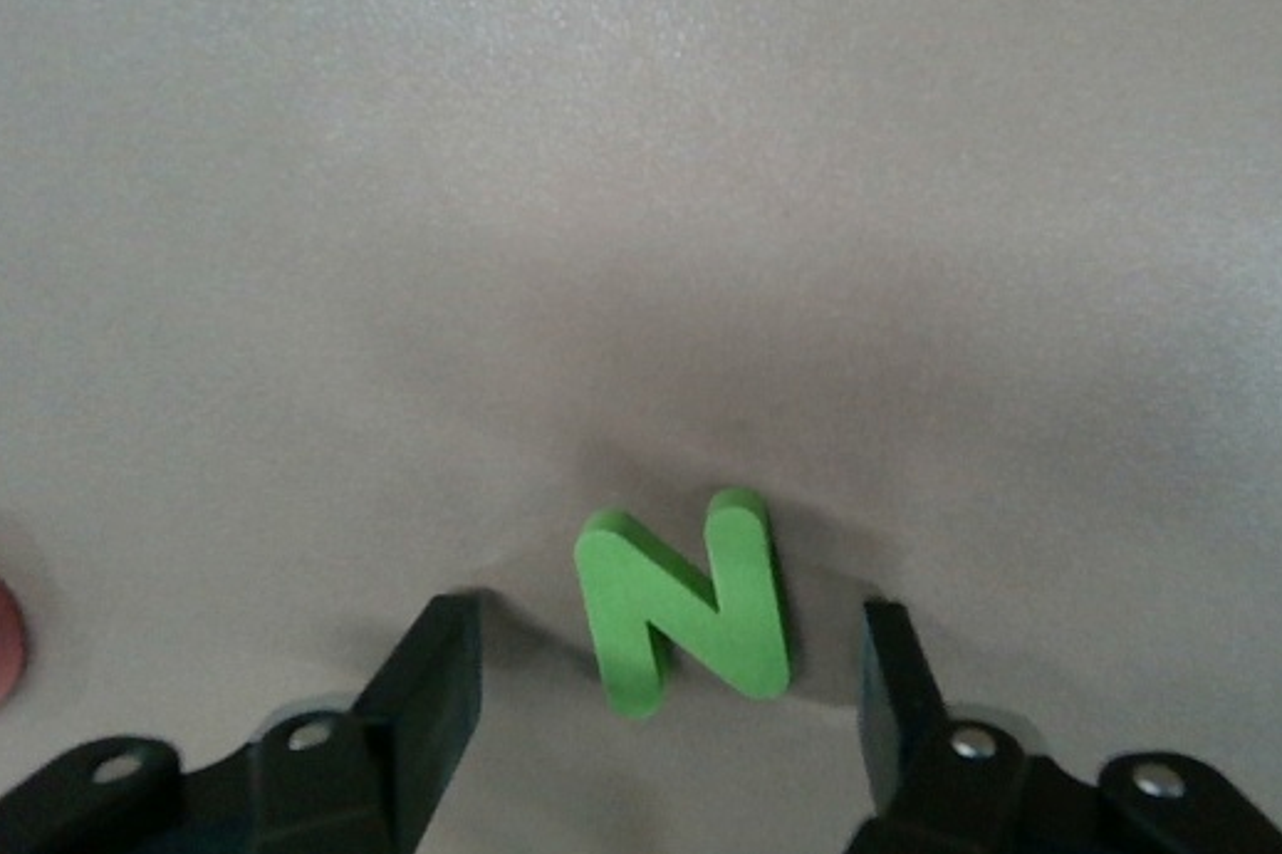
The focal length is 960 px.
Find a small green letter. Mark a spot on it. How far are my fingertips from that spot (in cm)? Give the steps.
Where the fingertips would meet: at (667, 670), depth ≈ 16.4 cm
Small green letter: at (647, 600), depth ≈ 14.9 cm
Ahead = object depth - fingertip depth = 14.9 - 16.4 = -1.5 cm
Right of the fingertips ≈ -0.2 cm
Down from the fingertips ≈ -1.7 cm
Total distance = √(ahead² + right² + down²) = √((-1.5)² + (-0.2)² + (-1.7)²) = 2.3 cm
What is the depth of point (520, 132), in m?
0.14
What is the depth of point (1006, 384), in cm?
14.7
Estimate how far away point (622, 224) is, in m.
0.14
